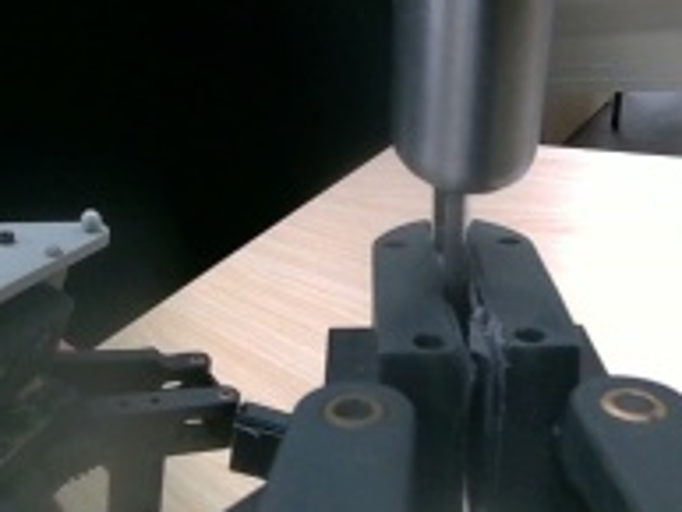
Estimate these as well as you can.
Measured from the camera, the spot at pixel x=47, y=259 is 0.225 meters away.
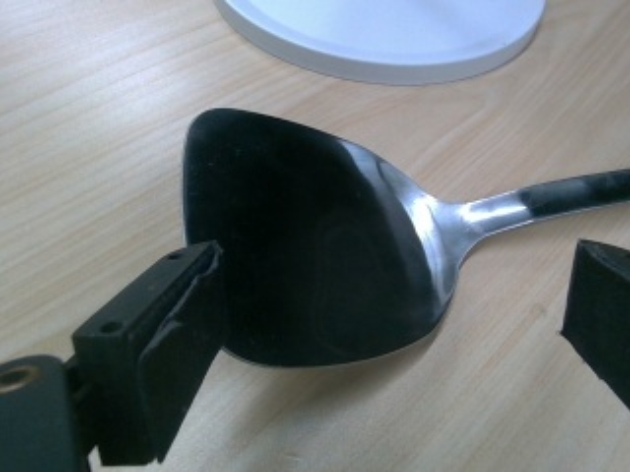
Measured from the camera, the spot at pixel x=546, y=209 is 0.167 meters away.
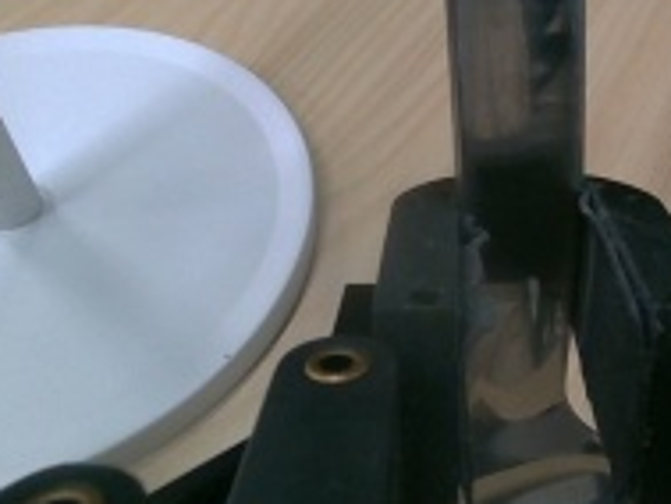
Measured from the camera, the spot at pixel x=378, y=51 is 0.352 meters away.
